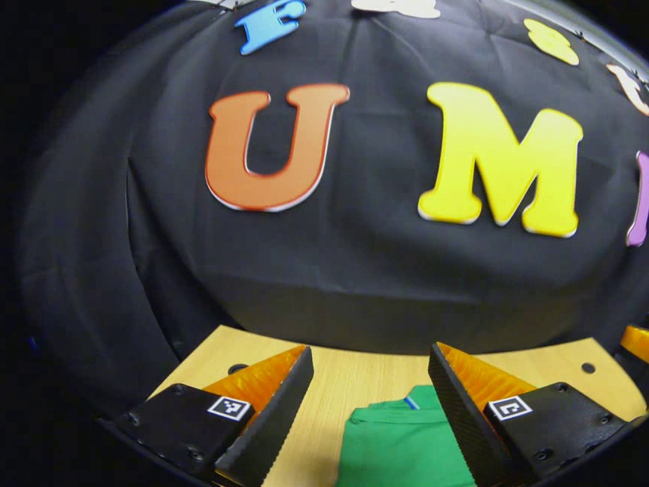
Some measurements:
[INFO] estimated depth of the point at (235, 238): 43.7 cm
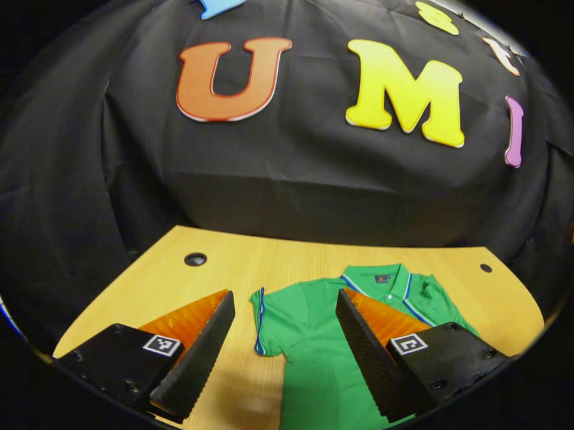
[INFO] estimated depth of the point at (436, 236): 51.8 cm
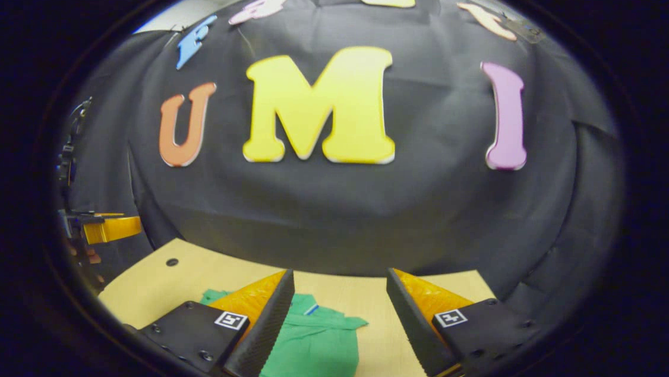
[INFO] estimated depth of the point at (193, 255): 48.7 cm
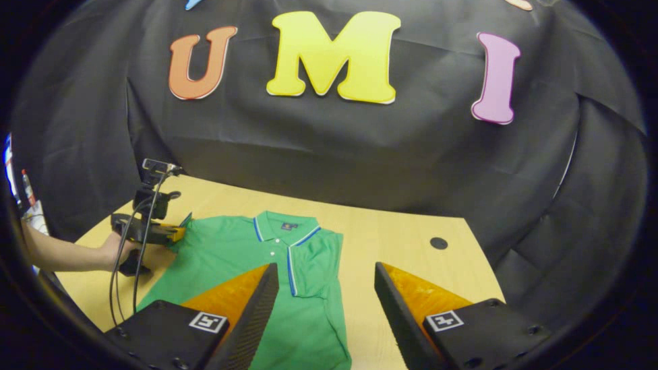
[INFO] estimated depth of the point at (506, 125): 44.7 cm
